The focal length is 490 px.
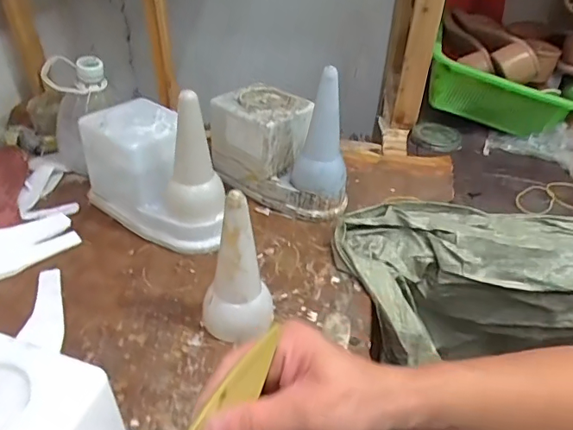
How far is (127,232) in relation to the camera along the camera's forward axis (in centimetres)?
60.2

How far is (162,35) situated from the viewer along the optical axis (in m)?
0.735

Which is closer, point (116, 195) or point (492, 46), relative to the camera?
point (116, 195)

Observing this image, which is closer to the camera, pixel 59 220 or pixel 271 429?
pixel 271 429

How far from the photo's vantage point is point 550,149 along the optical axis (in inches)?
30.66

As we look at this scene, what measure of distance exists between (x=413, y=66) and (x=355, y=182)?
9.38 inches

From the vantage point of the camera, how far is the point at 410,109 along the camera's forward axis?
32.63 inches

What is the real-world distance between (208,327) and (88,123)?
0.946ft

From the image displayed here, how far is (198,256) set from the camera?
570 mm

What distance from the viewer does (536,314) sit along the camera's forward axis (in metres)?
0.605

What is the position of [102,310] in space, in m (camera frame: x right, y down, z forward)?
(-0.187, 0.097, 0.501)

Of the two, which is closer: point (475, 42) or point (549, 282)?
point (549, 282)

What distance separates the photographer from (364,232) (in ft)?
1.941

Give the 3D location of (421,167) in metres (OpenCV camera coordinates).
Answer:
(0.206, -0.073, 0.752)

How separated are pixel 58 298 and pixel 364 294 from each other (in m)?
0.321

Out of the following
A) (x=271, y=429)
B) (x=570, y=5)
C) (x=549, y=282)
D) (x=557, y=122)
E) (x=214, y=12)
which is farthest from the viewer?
(x=214, y=12)

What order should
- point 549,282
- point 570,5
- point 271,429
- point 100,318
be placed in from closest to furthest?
point 271,429 → point 100,318 → point 549,282 → point 570,5

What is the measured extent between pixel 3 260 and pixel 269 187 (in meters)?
0.319

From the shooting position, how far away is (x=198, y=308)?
1.647 ft

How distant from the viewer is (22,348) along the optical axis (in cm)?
31.8

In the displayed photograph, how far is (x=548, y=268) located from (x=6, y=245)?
625 millimetres

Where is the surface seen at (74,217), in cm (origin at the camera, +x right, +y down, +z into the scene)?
(-26.6, 0.3, 61.8)

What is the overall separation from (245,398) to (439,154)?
1.990 feet
